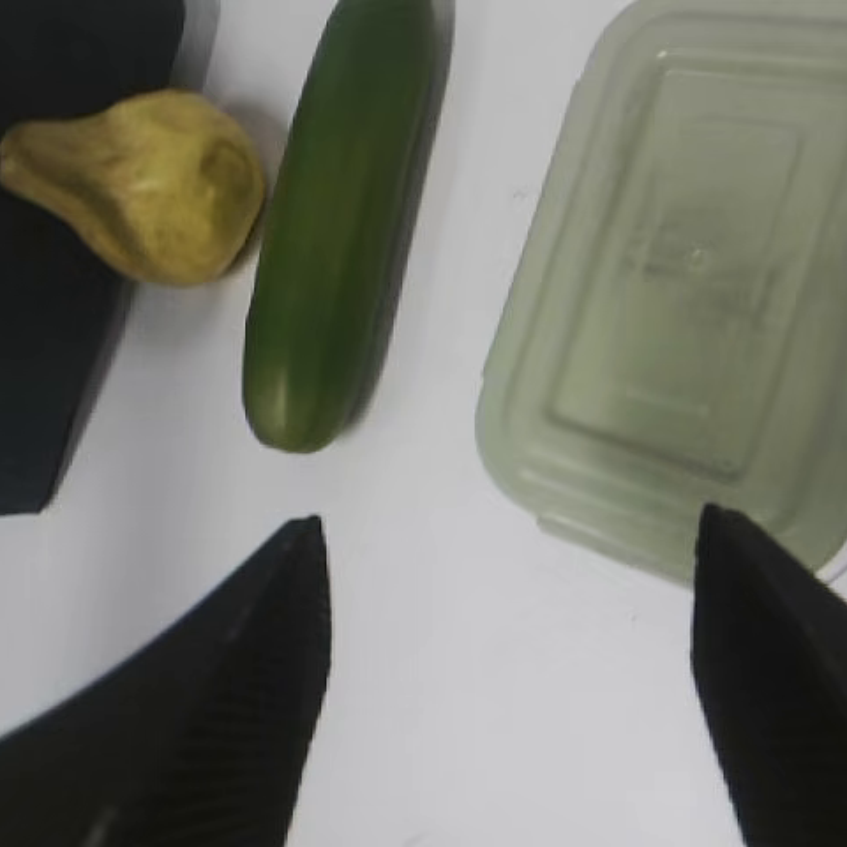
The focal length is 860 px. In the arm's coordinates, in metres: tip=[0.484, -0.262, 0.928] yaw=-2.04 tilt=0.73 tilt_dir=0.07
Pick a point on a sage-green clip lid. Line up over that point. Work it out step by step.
Sage-green clip lid: pixel (743, 284)
Where the gripper would land: (660, 561)
Offset right in the picture ≈ 0.022 m
Offset up in the picture ≈ 0.063 m
Picture right, in the arm's axes = (cos(yaw), sin(yaw)) = (cos(-2.04), sin(-2.04)) = (-0.452, -0.892)
Picture up, in the arm's axes = (-sin(yaw), cos(yaw)) = (0.892, -0.452)
Move = offset right × picture right + offset up × picture up = 0.022 × (-0.452, -0.892) + 0.063 × (0.892, -0.452) = (0.046, -0.048) m
Goal = tip + move = (0.484, -0.262) + (0.046, -0.048) = (0.530, -0.310) m
Length of the move = √(0.046² + (-0.048)²) = 0.066 m
Lined up before the move (within 0.02 m)? 0.066 ≥ 0.02, so no
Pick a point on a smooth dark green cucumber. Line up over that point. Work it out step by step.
Smooth dark green cucumber: pixel (339, 219)
Where the gripper would land: (660, 561)
Offset right in the picture ≈ -0.112 m
Offset up in the picture ≈ 0.112 m
Picture right, in the arm's axes = (cos(yaw), sin(yaw)) = (cos(-2.04), sin(-2.04)) = (-0.452, -0.892)
Picture up, in the arm's axes = (-sin(yaw), cos(yaw)) = (0.892, -0.452)
Move = offset right × picture right + offset up × picture up = -0.112 × (-0.452, -0.892) + 0.112 × (0.892, -0.452) = (0.151, 0.049) m
Goal = tip + move = (0.484, -0.262) + (0.151, 0.049) = (0.635, -0.213) m
Length of the move = √(0.151² + 0.049²) = 0.159 m
Lined up before the move (within 0.02 m)? 0.159 ≥ 0.02, so no
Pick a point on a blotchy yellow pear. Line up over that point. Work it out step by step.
Blotchy yellow pear: pixel (134, 186)
Where the gripper would land: (660, 561)
Offset right in the picture ≈ -0.182 m
Offset up in the picture ≈ 0.129 m
Picture right, in the arm's axes = (cos(yaw), sin(yaw)) = (cos(-2.04), sin(-2.04)) = (-0.452, -0.892)
Picture up, in the arm's axes = (-sin(yaw), cos(yaw)) = (0.892, -0.452)
Move = offset right × picture right + offset up × picture up = -0.182 × (-0.452, -0.892) + 0.129 × (0.892, -0.452) = (0.197, 0.104) m
Goal = tip + move = (0.484, -0.262) + (0.197, 0.104) = (0.681, -0.158) m
Length of the move = √(0.197² + 0.104²) = 0.223 m
Lined up before the move (within 0.02 m)? 0.223 ≥ 0.02, so no
